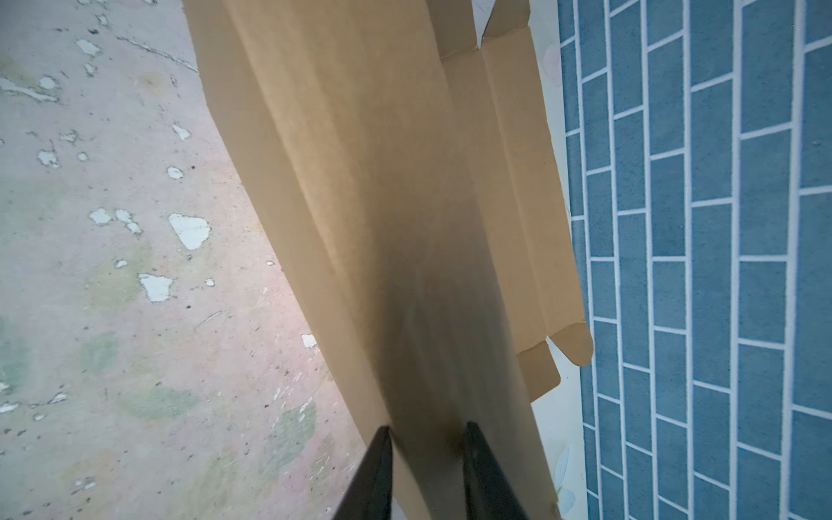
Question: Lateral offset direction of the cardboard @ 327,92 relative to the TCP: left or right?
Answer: left

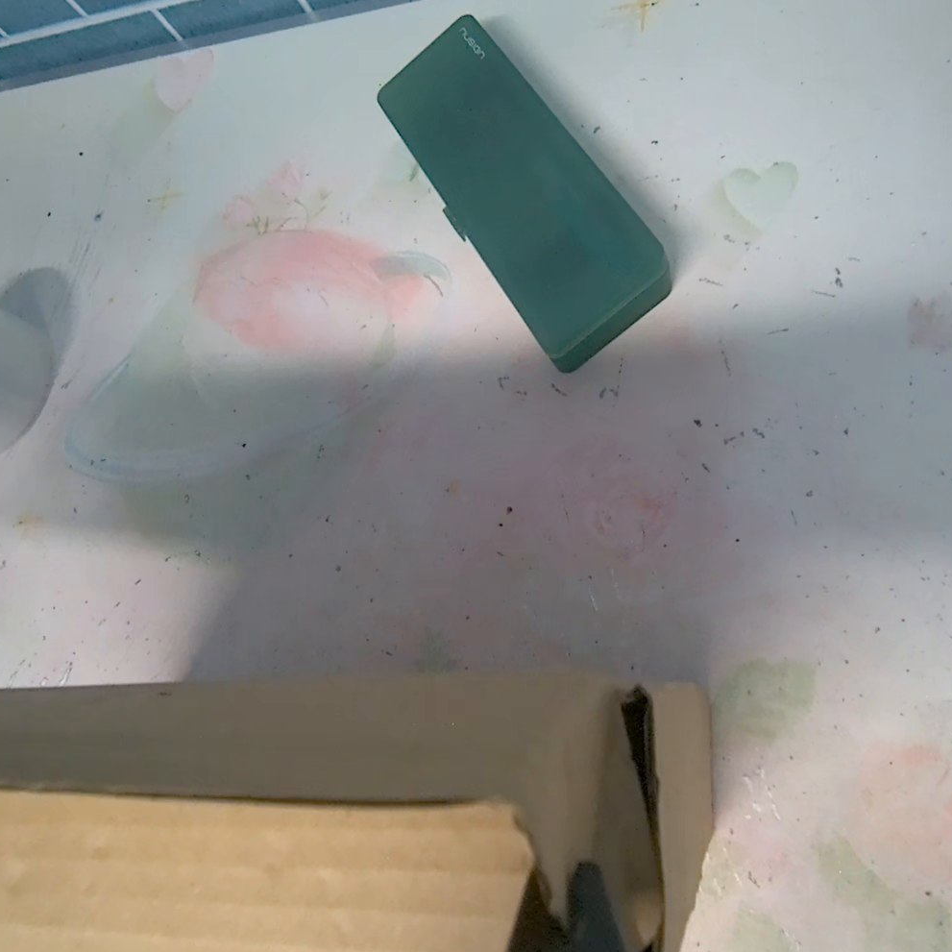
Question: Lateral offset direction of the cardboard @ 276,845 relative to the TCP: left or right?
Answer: left

